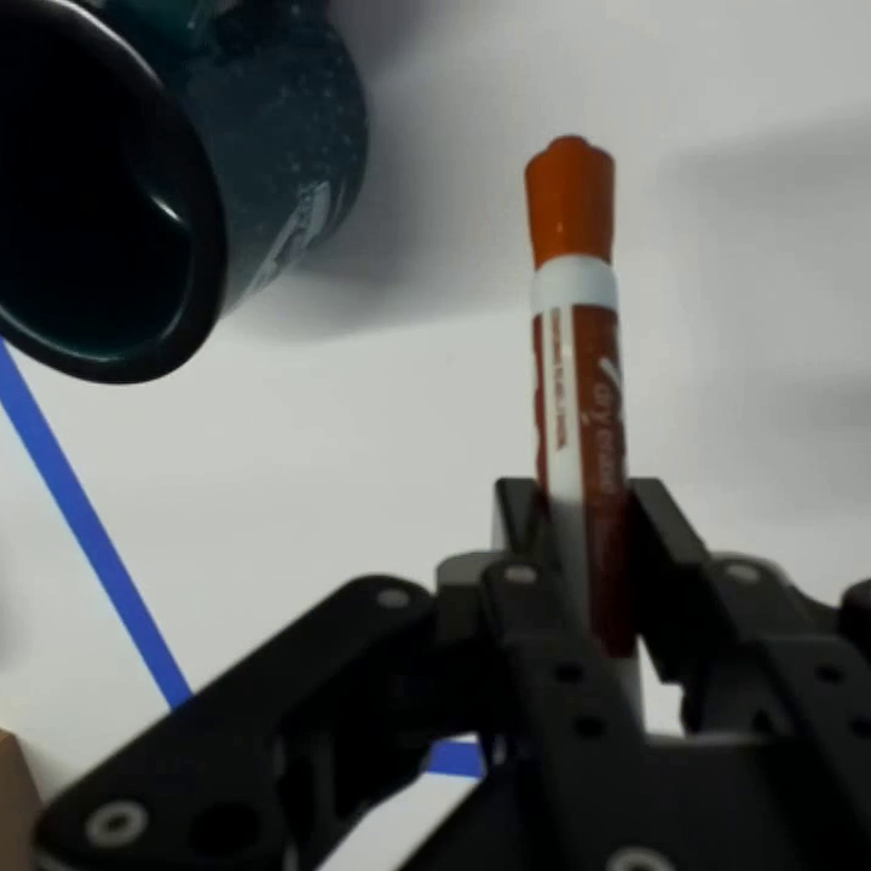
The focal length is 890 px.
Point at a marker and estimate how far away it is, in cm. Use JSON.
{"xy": [582, 469], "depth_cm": 16.5}
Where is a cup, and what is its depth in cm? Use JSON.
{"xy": [114, 159], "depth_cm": 29.5}
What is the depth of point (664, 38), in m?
0.24
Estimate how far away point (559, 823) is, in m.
0.07
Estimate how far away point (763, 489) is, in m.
0.30
